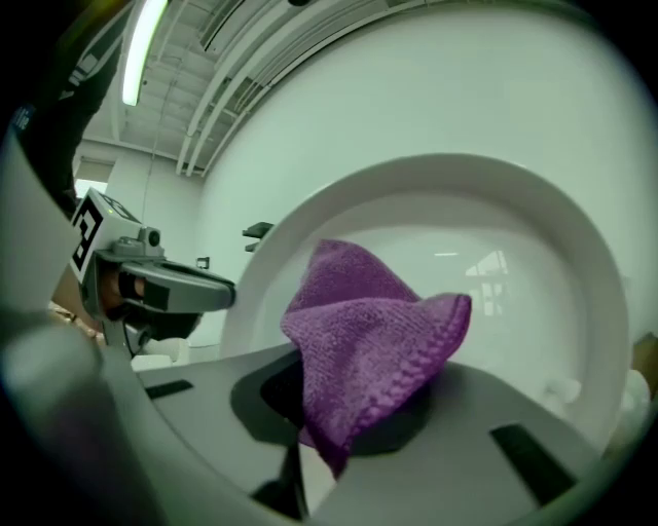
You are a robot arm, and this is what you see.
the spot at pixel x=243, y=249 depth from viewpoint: 78.1 centimeters.
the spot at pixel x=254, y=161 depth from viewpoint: 81.7 centimeters.
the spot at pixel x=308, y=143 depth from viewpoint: 53.5 centimeters.
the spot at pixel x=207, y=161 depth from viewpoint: 172.9 centimeters.
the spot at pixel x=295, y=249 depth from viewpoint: 15.0 centimeters.
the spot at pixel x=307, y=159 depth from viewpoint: 52.8 centimeters.
